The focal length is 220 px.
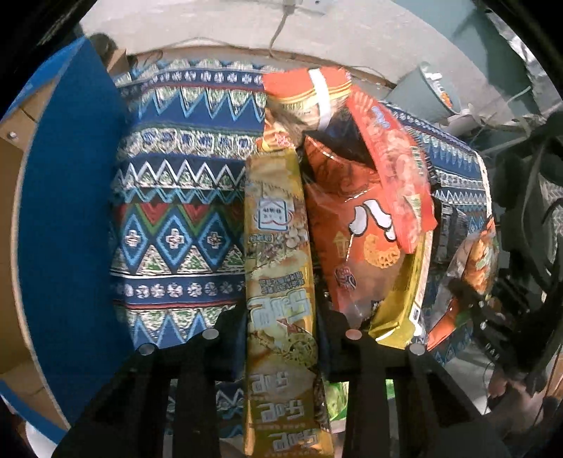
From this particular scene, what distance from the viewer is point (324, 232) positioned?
0.158 meters

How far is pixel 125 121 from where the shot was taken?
149 mm

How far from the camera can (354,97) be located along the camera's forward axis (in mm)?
146

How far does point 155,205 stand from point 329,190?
5.43 inches

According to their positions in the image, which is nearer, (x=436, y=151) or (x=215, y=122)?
(x=215, y=122)

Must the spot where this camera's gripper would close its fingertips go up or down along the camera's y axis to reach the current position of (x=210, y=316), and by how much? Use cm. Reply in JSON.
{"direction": "down", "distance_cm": 3.1}

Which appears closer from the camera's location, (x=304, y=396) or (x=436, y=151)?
(x=304, y=396)

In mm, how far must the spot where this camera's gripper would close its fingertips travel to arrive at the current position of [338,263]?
51

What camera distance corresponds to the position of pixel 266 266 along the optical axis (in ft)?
0.343

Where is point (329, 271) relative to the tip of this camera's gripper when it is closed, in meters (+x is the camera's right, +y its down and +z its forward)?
(0.038, -0.010, 0.028)

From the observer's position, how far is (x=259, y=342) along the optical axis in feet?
0.289

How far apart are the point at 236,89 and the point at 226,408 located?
12.28 inches

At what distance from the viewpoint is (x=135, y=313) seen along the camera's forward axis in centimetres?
14.0

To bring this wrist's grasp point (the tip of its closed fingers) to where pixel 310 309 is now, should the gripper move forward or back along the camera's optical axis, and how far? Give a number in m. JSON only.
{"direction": "back", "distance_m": 0.035}

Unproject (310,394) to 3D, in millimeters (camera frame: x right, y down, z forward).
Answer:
(13, 66, 73)

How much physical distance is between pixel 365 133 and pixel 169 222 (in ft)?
0.565

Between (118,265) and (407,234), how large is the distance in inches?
9.13

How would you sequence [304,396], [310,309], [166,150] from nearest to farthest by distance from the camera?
[304,396]
[310,309]
[166,150]

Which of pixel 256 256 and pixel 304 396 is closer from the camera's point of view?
pixel 304 396

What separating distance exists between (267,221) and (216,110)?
14.0 cm

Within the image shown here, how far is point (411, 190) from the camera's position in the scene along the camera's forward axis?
5.43 inches

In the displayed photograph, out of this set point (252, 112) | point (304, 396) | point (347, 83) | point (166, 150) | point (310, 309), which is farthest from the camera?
point (252, 112)

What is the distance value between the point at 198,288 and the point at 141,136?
0.144 m

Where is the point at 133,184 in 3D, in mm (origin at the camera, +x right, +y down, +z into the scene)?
(-121, -45, 146)

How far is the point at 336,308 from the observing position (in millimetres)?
156

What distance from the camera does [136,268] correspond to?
0.143 m

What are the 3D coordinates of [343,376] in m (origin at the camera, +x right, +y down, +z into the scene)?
(0.023, 0.050, 0.064)
